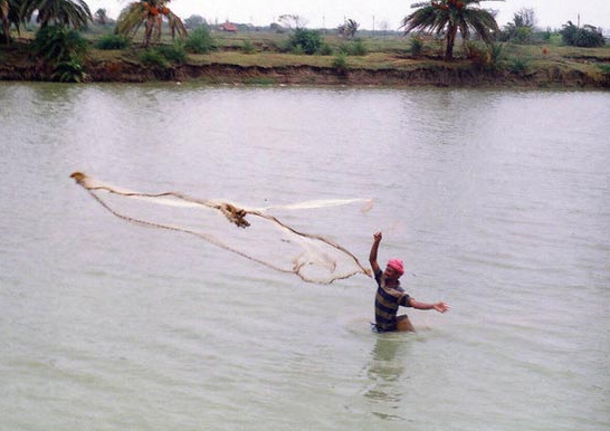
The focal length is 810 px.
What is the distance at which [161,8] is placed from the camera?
36.3 meters

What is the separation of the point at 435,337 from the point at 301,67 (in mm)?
31225

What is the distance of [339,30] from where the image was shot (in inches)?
2509

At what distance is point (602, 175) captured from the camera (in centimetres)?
1780

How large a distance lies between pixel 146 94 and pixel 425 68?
14895mm

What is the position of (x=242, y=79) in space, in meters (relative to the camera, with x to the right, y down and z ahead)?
(-2.85, -6.23, 37.32)

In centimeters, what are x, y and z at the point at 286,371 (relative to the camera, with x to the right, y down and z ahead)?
(-17, 146, 759)

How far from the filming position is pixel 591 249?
39.8 feet

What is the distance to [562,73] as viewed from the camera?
41676mm

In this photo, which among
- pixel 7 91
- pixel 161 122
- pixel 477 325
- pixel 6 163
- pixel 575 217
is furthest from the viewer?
pixel 7 91

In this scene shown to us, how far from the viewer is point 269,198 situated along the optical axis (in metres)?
14.9

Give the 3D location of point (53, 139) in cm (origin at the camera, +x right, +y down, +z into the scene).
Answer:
(-621, -189, 2009)

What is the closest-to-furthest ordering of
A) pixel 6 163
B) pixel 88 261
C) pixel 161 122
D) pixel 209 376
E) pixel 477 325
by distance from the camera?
1. pixel 209 376
2. pixel 477 325
3. pixel 88 261
4. pixel 6 163
5. pixel 161 122

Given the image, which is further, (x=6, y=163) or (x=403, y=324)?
(x=6, y=163)

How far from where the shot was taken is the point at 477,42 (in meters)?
43.7

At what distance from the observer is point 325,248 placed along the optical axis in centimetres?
1039

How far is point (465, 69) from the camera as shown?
134 feet

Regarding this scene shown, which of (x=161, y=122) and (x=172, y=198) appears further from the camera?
(x=161, y=122)

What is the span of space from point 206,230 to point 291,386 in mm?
5411

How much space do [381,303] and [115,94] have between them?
80.5 feet

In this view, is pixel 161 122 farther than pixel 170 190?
Yes

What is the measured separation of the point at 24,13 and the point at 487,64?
22.0 meters

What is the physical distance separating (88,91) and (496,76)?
68.2 ft
